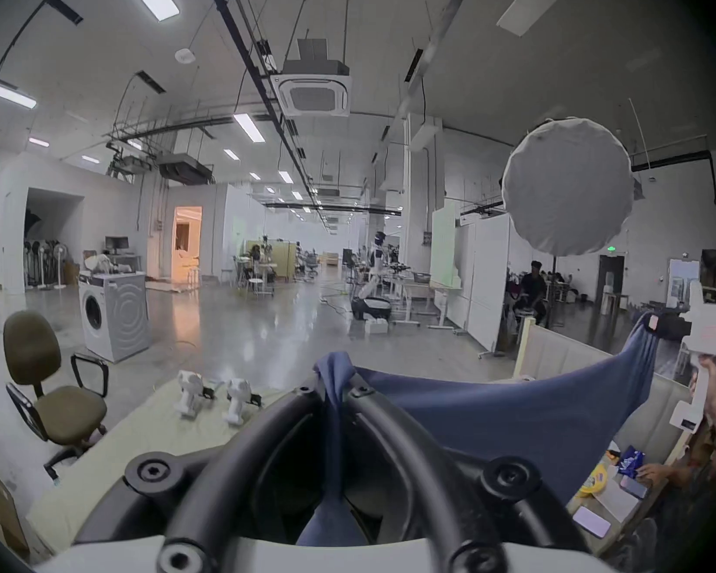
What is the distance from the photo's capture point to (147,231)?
16.782ft

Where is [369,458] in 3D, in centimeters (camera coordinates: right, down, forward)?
(0.5, 5.9, 7.2)

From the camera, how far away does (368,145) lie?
23.053 feet

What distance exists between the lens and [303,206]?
710.2 centimetres

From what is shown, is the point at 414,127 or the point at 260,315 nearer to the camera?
the point at 260,315

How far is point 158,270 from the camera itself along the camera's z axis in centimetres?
575.8

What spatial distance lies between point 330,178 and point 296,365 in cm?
665.4

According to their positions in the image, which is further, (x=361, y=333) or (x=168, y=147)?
(x=168, y=147)

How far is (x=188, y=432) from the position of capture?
67.9cm

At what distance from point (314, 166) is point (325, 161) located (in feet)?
1.280

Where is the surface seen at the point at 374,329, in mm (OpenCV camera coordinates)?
(260, 655, 3705)

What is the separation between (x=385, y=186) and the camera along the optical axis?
277.26 inches

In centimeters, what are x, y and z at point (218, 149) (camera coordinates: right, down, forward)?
(-427.3, -422.8, 602.7)

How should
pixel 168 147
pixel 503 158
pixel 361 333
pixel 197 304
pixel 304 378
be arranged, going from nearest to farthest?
pixel 304 378, pixel 361 333, pixel 197 304, pixel 168 147, pixel 503 158

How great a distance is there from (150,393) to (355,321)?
3364 millimetres

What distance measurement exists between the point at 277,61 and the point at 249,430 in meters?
5.858

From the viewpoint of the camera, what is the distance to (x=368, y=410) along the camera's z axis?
79 mm

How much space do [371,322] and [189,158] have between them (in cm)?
605.5

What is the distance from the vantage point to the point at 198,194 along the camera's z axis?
19.431 feet

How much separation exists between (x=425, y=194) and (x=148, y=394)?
666.4cm

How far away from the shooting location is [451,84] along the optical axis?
389.4cm

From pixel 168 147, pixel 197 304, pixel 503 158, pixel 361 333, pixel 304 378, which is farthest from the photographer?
pixel 503 158

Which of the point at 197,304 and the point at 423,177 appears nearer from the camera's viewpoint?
the point at 197,304
